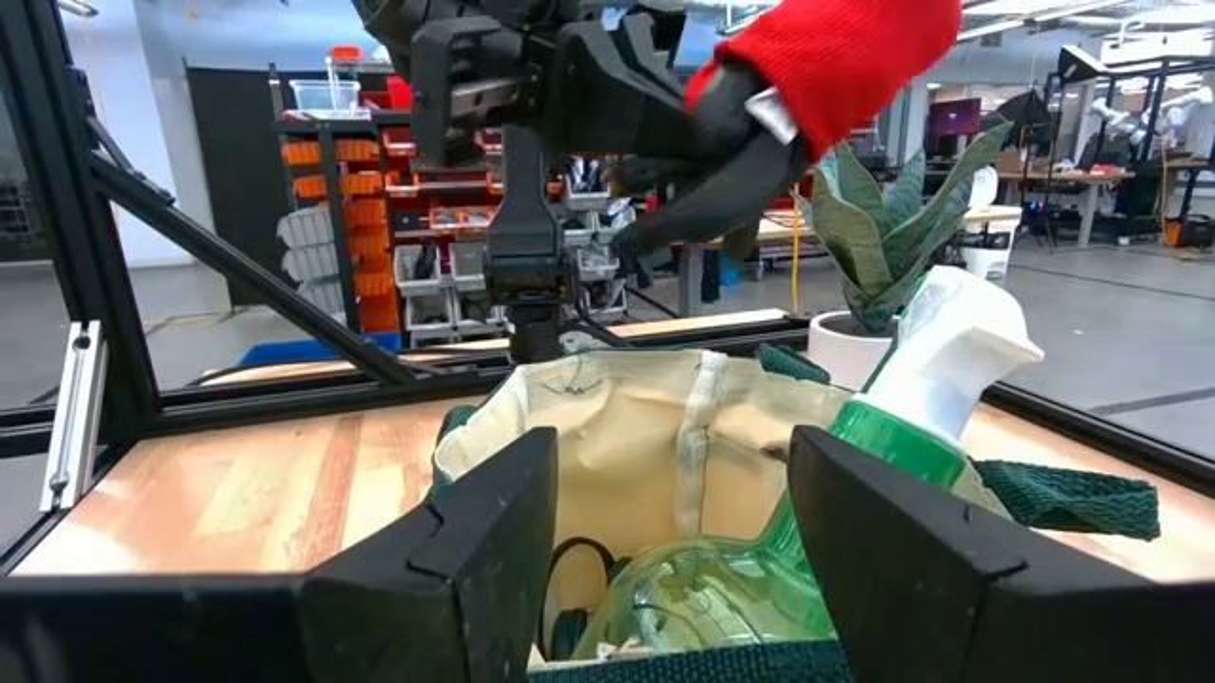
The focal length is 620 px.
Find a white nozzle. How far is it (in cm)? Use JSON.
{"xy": [963, 344], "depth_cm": 16.7}
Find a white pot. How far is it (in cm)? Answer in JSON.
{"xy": [845, 353], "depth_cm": 51.0}
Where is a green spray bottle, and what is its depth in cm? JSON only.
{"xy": [714, 590], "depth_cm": 17.4}
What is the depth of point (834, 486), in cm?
8.8
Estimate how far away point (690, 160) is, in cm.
27.5
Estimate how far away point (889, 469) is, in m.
0.086
